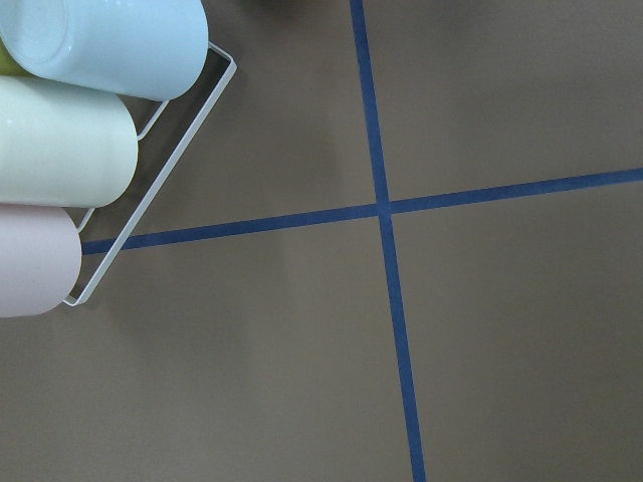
1. Between the spot at pixel (61, 73) and the spot at pixel (386, 261), what's closest to the camera?
A. the spot at pixel (386, 261)
B. the spot at pixel (61, 73)
B
2. From the camera, how far is the spot at pixel (548, 67)?
A. 65 centimeters
B. 36 centimeters
B
3. Estimate how far from the lens the spot at pixel (320, 95) is.
A. 36 centimeters
B. 55 centimeters
A
4. Give the depth of the spot at pixel (504, 206) relative to the camera.
A. 36 centimeters
B. 16 centimeters
A
5. Tell me how far into the scene the spot at pixel (341, 208) sits, measured from the camera.
A. 83 centimeters
B. 36 centimeters
C. 55 centimeters
B
6. Depth of the spot at pixel (592, 135) from the viewer?
A. 17 centimeters
B. 36 centimeters
B
